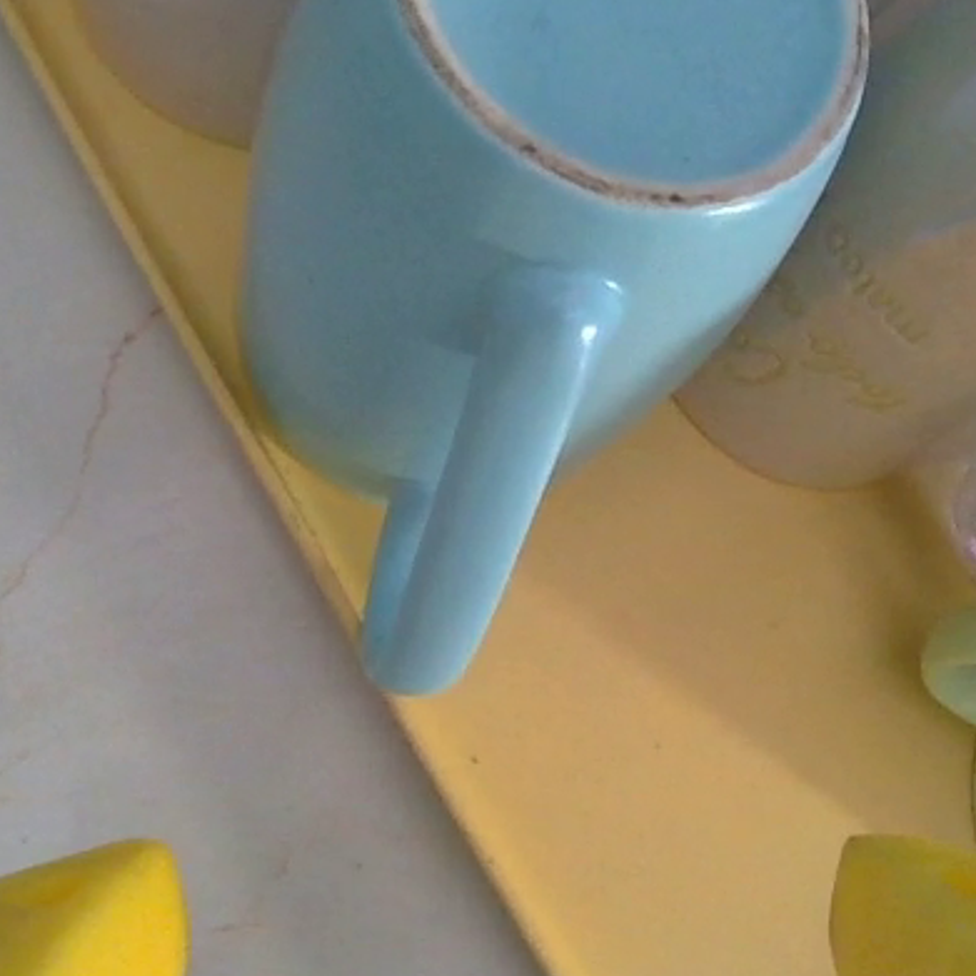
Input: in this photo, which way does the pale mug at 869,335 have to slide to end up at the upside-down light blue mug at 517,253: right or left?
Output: Left.
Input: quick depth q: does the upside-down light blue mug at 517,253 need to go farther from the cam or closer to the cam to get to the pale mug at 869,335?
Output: Farther.
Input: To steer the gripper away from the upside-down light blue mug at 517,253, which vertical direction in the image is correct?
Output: Down.
